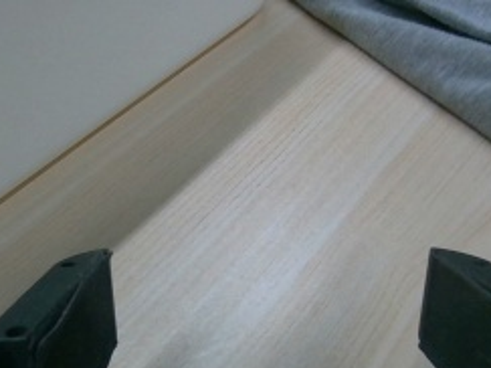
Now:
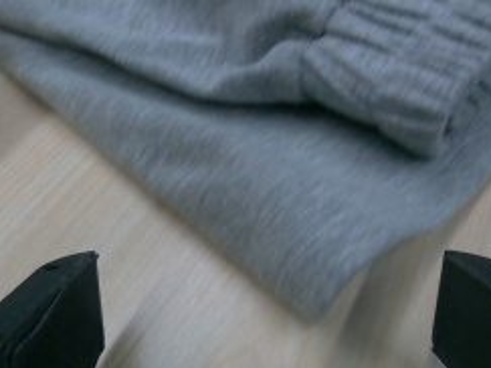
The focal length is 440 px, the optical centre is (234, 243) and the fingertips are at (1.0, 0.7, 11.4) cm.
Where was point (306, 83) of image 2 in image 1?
out of view
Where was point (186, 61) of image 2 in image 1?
[468, 11]
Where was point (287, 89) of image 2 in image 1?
out of view
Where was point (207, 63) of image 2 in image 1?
[483, 14]
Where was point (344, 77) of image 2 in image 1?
out of view
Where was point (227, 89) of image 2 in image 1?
out of view
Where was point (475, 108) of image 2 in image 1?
out of view
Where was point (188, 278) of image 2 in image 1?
[471, 157]
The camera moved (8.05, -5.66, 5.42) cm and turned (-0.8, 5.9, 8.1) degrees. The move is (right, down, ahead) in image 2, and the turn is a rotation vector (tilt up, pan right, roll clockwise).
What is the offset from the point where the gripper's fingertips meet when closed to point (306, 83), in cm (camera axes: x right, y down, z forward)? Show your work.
In image 1: out of view, so can't triangulate
Depth ≈ 14.1 cm
Right of the camera = (x − centre x) × depth ÷ focal length = (306 − 234) × 14.1 ÷ 440 = 2.3 cm
Down from the camera = (y − centre y) × depth ÷ focal length = (83 − 243) × 14.1 ÷ 440 = -5.1 cm
Offset = (right, down, depth) − fingertips = (2.3, -5.1, 14.1) − (1.0, 0.7, 11.4) = (1.3, -5.8, 2.7) cm
Is that point where the fingertips would close? no
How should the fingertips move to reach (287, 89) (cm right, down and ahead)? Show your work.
In image 1: out of view, so can't triangulate
Depth ≈ 14.3 cm
Right of the camera = (x − centre x) × depth ÷ focal length = (287 − 234) × 14.3 ÷ 440 = 1.7 cm
Down from the camera = (y − centre y) × depth ÷ focal length = (89 − 243) × 14.3 ÷ 440 = -5.0 cm
Offset = (right, down, depth) − fingertips = (1.7, -5.0, 14.3) − (1.0, 0.7, 11.4) = (0.7, -5.7, 2.9) cm
Is that point where the fingertips would close? no
